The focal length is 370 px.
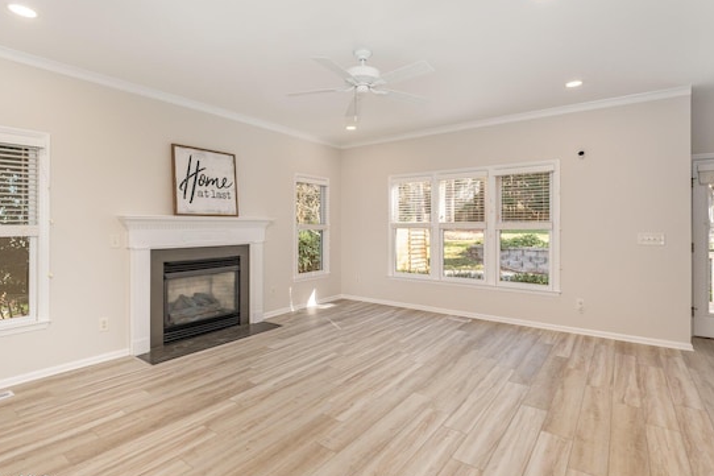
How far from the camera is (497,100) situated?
4.38 metres

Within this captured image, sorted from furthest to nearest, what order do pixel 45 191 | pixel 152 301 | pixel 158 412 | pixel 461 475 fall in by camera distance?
1. pixel 152 301
2. pixel 45 191
3. pixel 158 412
4. pixel 461 475

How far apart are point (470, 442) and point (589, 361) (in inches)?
82.7

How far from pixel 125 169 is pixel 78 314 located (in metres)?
1.50

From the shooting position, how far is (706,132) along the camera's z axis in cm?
432

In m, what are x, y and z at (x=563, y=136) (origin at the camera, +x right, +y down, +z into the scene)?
(2.62, -1.30, 4.67)

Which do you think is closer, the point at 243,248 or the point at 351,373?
the point at 351,373

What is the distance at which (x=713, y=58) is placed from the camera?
3271 millimetres

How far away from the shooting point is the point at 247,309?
16.4 ft

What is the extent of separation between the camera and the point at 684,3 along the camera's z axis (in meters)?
2.44

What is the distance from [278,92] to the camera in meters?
4.03

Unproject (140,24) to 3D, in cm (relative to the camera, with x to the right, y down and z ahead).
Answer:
(-161, -158, 264)

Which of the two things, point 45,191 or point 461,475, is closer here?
point 461,475

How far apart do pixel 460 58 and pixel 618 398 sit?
3099 millimetres

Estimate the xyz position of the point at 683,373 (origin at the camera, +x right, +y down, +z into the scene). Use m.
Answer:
(2.98, 1.24, 3.44)

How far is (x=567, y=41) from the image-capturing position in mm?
2944

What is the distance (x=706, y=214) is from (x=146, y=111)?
21.6 feet

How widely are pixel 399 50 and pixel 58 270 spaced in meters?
3.64

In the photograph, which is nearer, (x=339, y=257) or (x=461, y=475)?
(x=461, y=475)

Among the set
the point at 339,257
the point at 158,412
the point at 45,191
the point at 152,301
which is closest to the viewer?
the point at 158,412

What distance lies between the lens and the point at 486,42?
116 inches

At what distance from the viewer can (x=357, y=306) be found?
240 inches

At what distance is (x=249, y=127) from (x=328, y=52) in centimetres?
233
